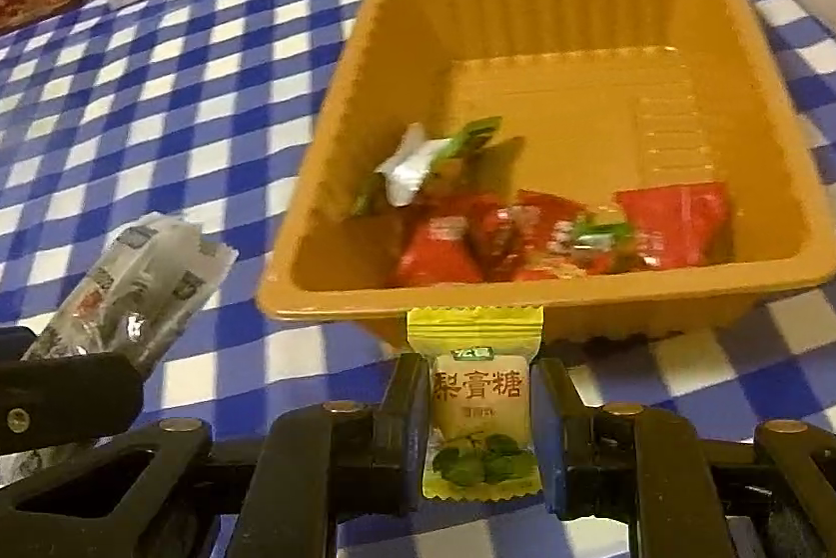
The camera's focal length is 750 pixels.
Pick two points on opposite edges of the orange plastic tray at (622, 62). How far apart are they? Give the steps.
Physical size ≈ 21.2 cm
Edge pixels: (306, 155), (799, 129)
Size in the image = √((799 − 306)² + (155 − 129)²) = 494 px
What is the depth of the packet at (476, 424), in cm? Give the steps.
Physical size ≈ 3.9 cm
Edge pixels: (475, 307), (477, 499)
Size in the image = √((477 − 475)² + (499 − 307)²) = 192 px
Distance from the camera = focal length × physical size ÷ size in the image = 750 × 3.9 ÷ 192 = 15.2 cm
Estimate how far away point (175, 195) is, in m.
0.429
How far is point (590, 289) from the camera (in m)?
0.248
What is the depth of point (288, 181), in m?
0.419
